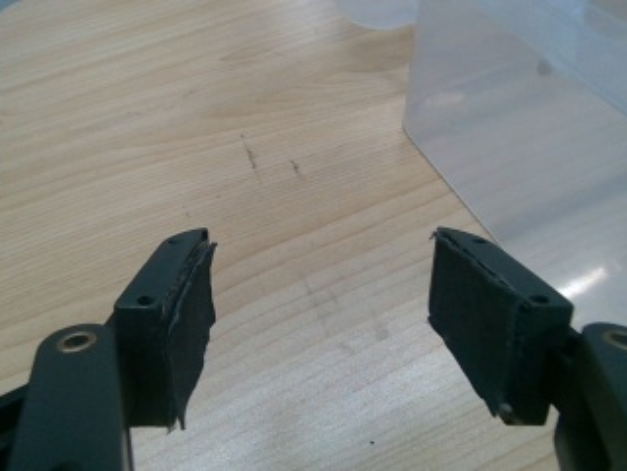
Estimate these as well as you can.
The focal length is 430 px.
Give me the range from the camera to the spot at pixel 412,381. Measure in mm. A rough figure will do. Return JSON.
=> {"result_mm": 167}
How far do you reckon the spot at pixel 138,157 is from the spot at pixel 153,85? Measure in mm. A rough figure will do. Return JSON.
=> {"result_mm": 68}
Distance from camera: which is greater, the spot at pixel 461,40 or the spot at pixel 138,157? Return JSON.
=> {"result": "spot at pixel 138,157"}
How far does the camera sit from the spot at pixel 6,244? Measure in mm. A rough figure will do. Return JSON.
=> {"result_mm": 209}
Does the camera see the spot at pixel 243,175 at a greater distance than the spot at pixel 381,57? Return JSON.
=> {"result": false}
